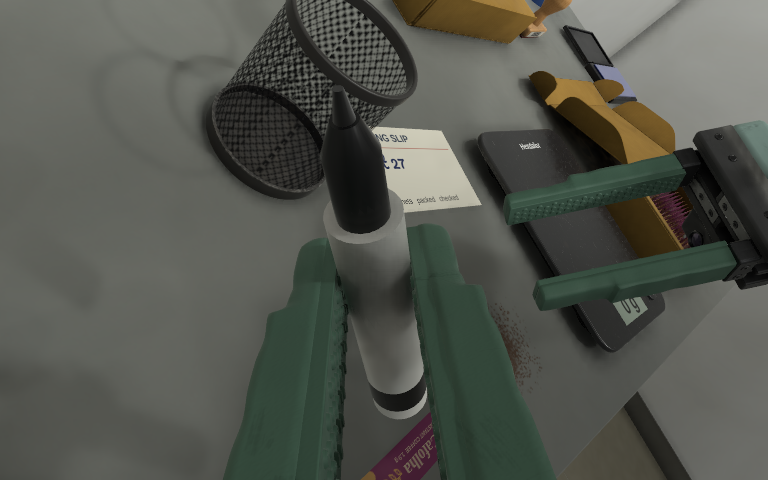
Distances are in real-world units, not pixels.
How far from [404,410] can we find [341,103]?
113 millimetres

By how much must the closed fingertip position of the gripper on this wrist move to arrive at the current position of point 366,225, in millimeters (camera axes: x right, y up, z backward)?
(-2, 8, 39)

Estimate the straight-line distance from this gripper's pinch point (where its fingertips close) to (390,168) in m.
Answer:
0.290

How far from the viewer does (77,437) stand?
0.231m

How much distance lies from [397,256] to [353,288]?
0.047ft

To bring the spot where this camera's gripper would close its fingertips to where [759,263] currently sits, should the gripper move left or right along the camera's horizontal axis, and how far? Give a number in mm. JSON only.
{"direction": "right", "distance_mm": 192}

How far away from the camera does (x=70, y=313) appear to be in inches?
9.94

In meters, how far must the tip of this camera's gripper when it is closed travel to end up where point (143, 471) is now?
0.145

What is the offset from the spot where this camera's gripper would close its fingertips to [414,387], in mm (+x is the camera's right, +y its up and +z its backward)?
(11, -39, -15)

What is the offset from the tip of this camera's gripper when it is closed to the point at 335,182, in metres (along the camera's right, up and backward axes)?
(-0.008, 0.017, 0.048)

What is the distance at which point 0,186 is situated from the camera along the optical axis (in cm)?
26.1

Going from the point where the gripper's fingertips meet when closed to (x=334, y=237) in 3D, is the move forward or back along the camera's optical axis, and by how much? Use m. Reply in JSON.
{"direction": "back", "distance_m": 0.037}

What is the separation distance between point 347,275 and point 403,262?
0.044 ft

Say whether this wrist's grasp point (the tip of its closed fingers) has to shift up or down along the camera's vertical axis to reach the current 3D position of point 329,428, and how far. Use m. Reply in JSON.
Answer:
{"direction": "down", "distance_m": 0.026}

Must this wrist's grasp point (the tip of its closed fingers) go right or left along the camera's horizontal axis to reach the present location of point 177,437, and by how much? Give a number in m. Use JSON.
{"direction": "left", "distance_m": 0.084}

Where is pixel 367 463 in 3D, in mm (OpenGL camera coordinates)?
(-8, -113, -309)

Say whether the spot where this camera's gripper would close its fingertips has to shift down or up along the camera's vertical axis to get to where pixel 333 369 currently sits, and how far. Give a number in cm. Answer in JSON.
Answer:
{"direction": "down", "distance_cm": 1.9}

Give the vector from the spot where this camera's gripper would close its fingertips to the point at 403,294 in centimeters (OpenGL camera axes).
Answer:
(0.7, -0.8, 2.0)

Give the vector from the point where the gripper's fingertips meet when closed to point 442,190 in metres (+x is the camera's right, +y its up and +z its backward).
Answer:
(0.049, 0.044, -0.315)

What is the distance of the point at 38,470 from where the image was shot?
8.57 inches
